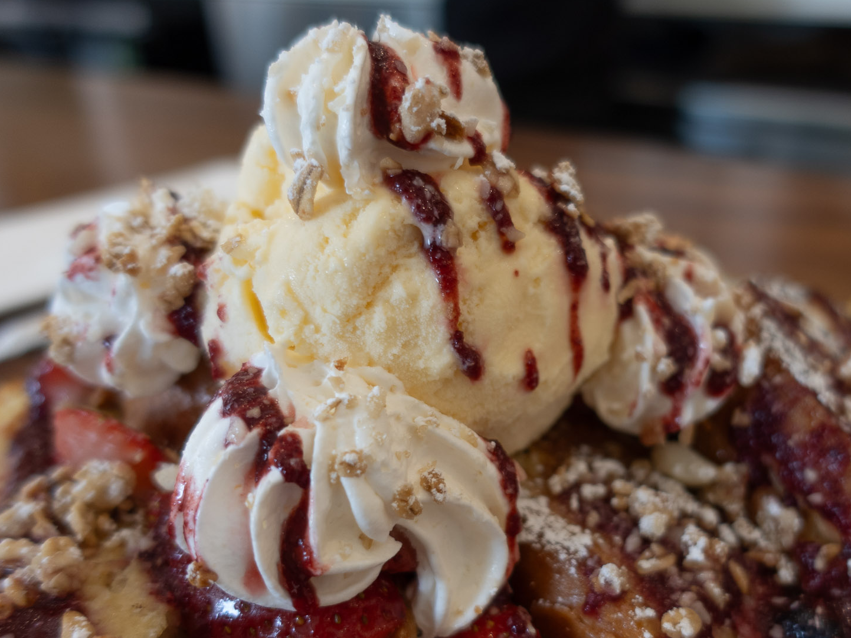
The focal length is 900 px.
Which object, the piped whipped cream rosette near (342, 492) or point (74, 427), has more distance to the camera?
point (74, 427)
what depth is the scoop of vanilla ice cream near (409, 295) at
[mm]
131 millimeters
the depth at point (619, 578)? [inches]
5.3 inches
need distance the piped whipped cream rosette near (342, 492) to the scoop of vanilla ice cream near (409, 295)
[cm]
3.0 centimeters
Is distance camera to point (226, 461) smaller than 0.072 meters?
no
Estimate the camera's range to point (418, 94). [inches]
4.8 inches
